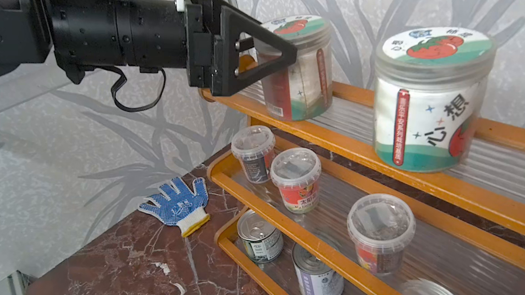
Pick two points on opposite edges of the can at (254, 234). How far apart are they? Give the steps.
Actual size ≈ 9.3 cm
Edges: (239, 219), (277, 256)
Size in pixels = √((277 - 239)² + (256 - 219)²) = 53 px
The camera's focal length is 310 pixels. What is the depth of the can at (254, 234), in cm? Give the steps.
Distance from the camera = focal length · actual size / size in pixels = 310 · 9.3 / 53 = 54.4 cm
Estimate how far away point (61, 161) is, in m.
0.683
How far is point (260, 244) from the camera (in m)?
0.531
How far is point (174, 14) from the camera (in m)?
0.274
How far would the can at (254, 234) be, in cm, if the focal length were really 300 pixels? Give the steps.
Distance from the camera = focal length · actual size / size in pixels = 300 · 9.3 / 53 = 52.6 cm
